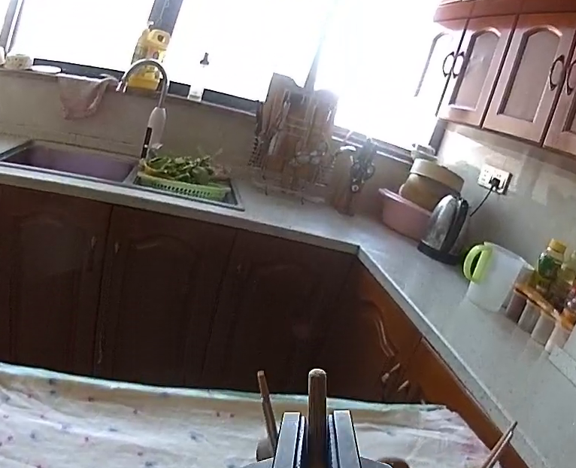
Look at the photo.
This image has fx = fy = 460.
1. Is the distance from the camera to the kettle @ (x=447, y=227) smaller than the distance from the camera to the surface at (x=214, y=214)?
no
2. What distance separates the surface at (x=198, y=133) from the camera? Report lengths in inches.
66.7 in
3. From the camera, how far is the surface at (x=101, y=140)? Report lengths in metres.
1.629 m
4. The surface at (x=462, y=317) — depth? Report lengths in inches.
40.8 in
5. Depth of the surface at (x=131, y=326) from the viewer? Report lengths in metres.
1.315 m
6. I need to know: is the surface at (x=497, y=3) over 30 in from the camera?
yes
